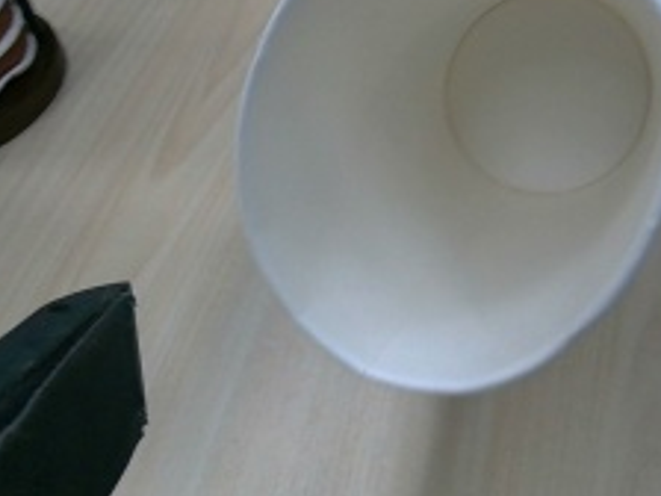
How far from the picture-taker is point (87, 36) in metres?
0.335

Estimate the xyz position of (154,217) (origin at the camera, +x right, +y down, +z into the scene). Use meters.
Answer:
(-0.068, -0.012, 0.255)

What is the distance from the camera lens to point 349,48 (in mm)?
127

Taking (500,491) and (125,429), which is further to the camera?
(500,491)

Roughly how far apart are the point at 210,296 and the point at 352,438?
0.073 meters

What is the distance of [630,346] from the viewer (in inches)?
7.61

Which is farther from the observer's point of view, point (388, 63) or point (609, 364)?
point (609, 364)

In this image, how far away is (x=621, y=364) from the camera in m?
0.190

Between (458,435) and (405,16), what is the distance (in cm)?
11.9

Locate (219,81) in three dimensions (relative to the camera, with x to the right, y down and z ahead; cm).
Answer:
(-5.0, -7.6, 29.9)

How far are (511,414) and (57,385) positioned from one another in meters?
0.147

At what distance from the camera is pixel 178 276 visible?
23.6 centimetres

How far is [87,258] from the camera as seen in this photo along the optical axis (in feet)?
0.813

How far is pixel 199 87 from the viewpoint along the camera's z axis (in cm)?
29.9

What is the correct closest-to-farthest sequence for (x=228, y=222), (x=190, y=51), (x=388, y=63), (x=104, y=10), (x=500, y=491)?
1. (x=388, y=63)
2. (x=500, y=491)
3. (x=228, y=222)
4. (x=190, y=51)
5. (x=104, y=10)

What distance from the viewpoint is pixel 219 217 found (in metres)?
0.250

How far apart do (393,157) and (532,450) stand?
0.318 ft

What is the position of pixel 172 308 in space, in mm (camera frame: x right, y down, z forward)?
(-55, 21, 228)

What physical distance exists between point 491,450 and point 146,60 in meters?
0.242

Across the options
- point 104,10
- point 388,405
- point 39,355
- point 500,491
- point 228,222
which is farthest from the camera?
point 104,10

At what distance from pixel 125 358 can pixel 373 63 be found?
3.16 inches

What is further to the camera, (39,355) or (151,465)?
(151,465)

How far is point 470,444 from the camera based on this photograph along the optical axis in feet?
0.602
